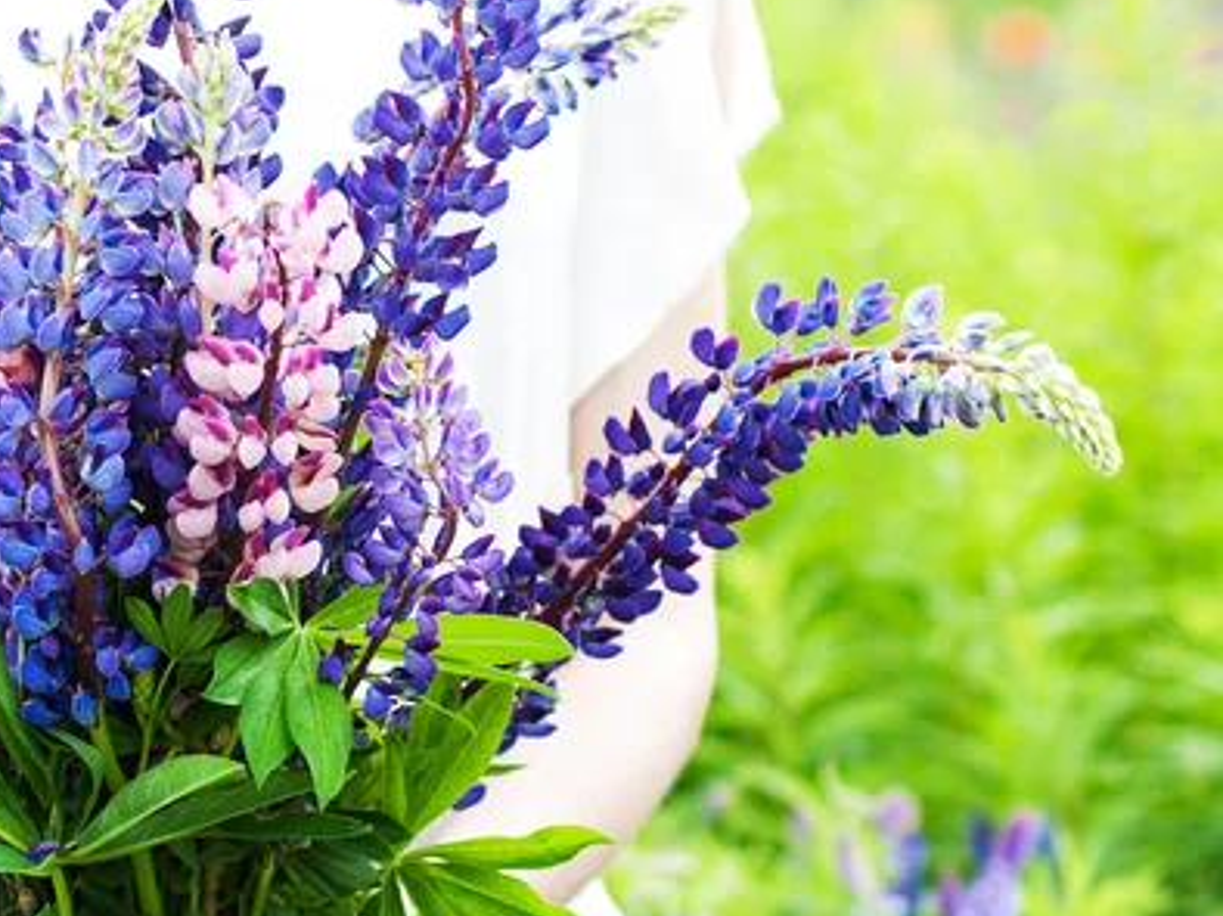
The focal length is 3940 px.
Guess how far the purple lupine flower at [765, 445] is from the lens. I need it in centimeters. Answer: 130.8 centimeters
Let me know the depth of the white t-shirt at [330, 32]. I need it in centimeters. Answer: 167.3 centimeters
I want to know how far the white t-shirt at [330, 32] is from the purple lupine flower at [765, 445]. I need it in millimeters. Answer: 435 millimeters
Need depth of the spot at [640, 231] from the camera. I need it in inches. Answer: 66.3 inches
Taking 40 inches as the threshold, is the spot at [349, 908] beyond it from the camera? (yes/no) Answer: yes
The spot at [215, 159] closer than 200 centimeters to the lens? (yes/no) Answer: yes
